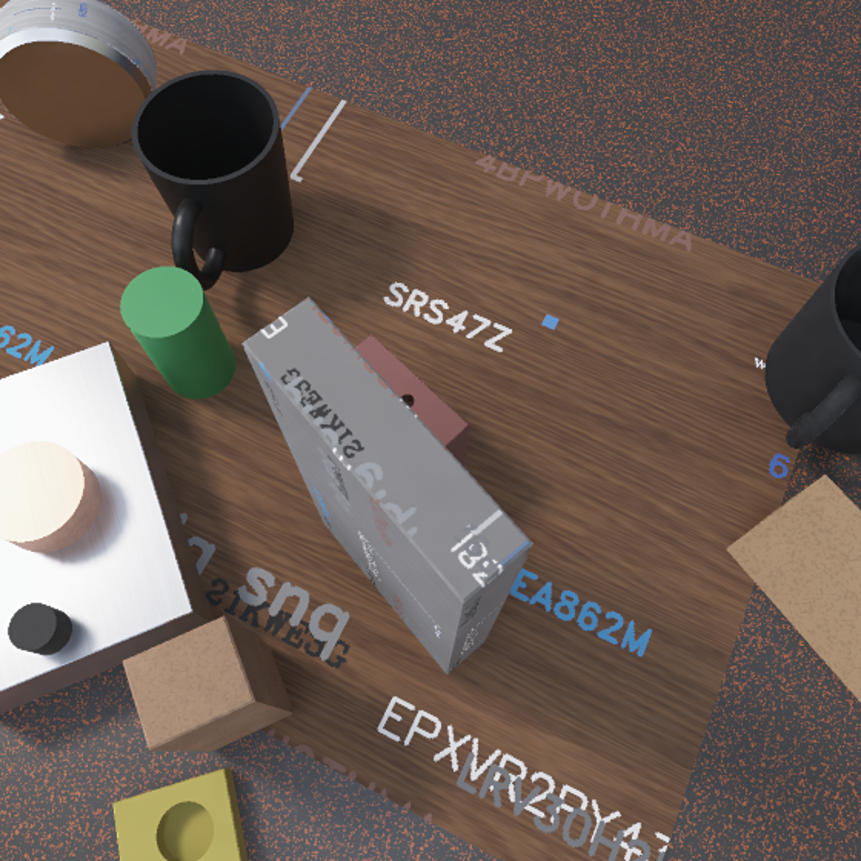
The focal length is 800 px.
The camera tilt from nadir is 22 degrees.
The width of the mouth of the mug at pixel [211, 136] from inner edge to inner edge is 6.5 centimetres.
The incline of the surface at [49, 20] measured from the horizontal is 6 degrees.
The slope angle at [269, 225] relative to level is 86 degrees.
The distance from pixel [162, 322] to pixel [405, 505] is 20.6 centimetres.
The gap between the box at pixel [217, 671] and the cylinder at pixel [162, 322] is 13.3 centimetres.
